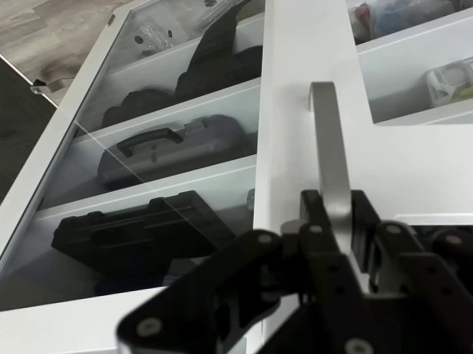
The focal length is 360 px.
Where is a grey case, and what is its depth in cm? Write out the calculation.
Location: (162, 153)
Endpoints: (98, 169), (244, 131)
Span in the image = sqrt((244 - 98)**2 + (169 - 131)**2) = 151 px
Real span ~ 34.8 cm
Distance = focal length * real span / span in the image = 360 * 34.8 / 151 = 83.0 cm
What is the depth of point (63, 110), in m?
0.887
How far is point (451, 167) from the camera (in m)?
0.189
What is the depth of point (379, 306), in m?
0.092
